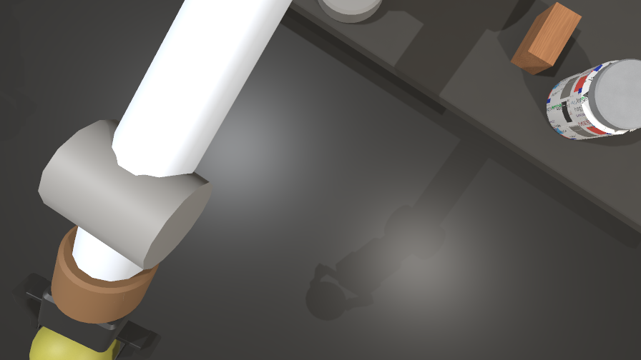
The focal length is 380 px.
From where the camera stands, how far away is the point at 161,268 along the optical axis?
1.167 meters

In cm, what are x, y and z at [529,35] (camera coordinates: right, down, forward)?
(28.5, -19.7, 51.3)

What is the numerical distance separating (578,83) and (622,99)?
0.163ft

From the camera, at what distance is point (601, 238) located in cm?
116.5

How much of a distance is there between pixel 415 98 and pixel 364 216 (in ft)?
1.300

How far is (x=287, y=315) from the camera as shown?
46.01 inches

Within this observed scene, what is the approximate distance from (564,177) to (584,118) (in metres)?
0.107

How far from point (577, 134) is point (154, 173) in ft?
1.702

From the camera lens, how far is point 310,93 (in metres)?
1.161

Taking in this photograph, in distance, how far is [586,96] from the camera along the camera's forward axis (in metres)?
0.451

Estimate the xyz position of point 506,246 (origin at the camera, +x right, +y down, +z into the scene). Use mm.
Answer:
(577, 207, 1166)

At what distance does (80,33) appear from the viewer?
1159mm

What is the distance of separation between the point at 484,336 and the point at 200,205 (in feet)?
3.830

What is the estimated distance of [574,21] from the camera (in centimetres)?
48.5

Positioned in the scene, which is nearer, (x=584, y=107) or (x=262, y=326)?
(x=584, y=107)

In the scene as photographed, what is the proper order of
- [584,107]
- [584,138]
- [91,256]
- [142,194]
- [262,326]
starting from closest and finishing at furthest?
[142,194] < [91,256] < [584,107] < [584,138] < [262,326]

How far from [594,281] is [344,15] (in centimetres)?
118.0

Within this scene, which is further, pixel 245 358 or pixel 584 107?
pixel 245 358

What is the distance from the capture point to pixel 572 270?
1166 millimetres

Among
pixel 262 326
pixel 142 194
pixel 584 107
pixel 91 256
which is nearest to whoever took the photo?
pixel 142 194

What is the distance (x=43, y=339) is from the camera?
0.364m

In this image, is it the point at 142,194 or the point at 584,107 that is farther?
the point at 584,107

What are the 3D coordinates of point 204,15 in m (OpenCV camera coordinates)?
(-0.067, -0.096, 0.219)
